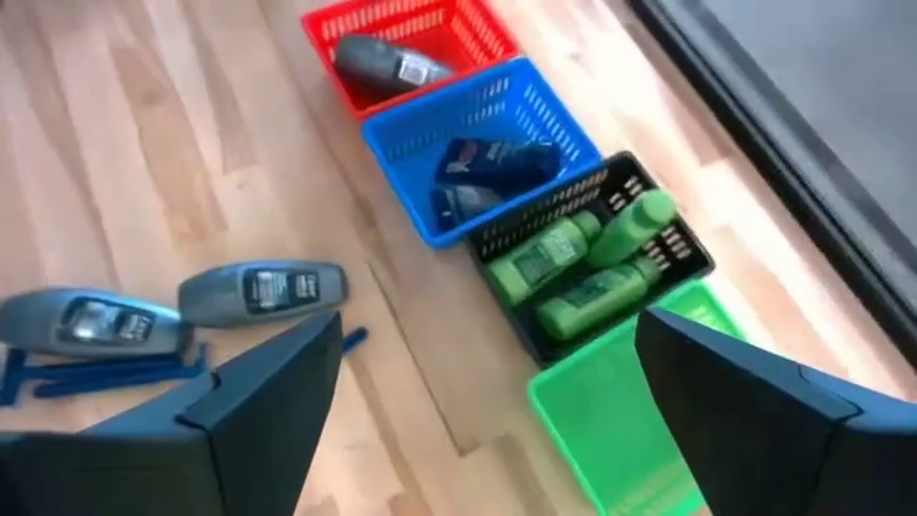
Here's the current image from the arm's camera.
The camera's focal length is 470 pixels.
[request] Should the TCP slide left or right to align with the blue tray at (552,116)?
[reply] right
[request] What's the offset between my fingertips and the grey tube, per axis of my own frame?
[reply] left 7.5 centimeters, up 7.3 centimeters, forward 32.8 centimeters
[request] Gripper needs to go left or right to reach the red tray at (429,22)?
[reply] left
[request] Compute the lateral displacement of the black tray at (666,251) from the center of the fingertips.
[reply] right 15.4 centimeters
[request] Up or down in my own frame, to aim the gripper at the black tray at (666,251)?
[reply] down
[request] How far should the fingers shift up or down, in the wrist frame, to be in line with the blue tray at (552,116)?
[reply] up 2.9 centimeters
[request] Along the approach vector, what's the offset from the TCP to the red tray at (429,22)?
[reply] 40.3 centimeters
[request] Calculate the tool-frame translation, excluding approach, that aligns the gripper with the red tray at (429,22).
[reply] left 3.9 centimeters, up 11.1 centimeters
